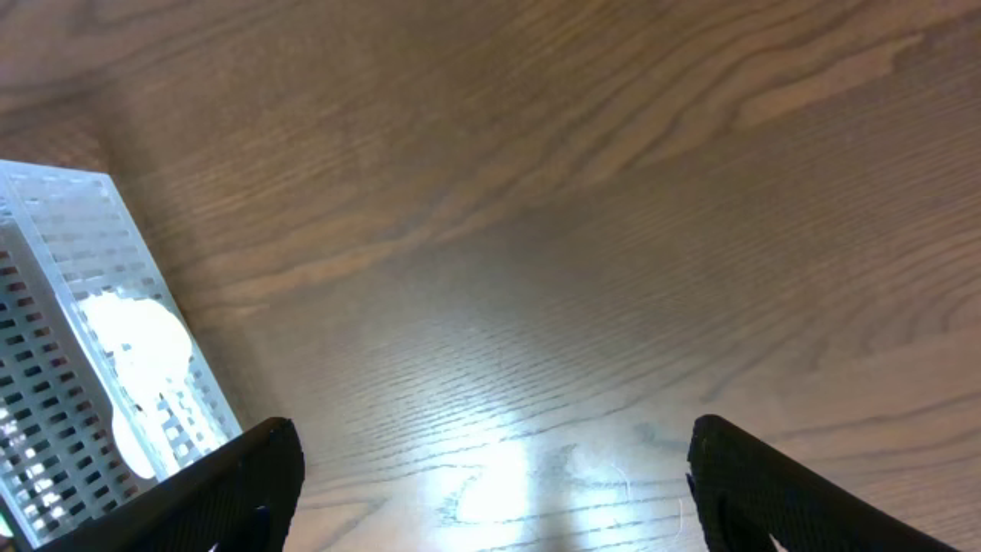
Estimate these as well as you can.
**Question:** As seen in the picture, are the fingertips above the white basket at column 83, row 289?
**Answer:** no

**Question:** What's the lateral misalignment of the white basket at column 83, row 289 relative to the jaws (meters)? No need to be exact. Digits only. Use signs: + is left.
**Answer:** 0.26

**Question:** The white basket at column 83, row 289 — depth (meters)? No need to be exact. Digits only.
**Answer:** 0.32

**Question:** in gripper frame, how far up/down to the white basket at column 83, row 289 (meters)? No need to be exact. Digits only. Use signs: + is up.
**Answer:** -0.07

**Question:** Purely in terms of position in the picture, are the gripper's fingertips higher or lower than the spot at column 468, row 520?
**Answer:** higher

